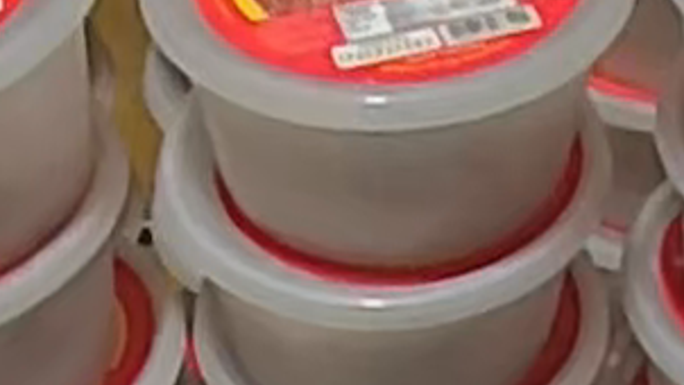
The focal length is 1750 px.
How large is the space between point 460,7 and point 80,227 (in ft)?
0.376

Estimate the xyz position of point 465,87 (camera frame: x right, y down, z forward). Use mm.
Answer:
(28, -24, 398)

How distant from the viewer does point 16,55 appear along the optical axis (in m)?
0.406

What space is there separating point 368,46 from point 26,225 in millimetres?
99

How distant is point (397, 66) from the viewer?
15.81 inches

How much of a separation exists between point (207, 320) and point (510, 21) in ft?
0.477

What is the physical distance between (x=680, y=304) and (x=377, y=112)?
0.494ft

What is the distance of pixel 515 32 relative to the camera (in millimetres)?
407

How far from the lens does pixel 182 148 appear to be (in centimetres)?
46.5

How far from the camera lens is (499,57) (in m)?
0.403

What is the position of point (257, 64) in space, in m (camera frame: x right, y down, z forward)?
(-0.019, -0.029, 0.402)

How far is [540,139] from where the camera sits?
435mm

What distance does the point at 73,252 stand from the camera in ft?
1.479

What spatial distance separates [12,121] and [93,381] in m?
0.102

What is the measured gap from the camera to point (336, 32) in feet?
1.345

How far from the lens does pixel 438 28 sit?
40.9 centimetres

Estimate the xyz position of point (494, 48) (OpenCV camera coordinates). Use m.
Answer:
(0.035, -0.033, 0.404)
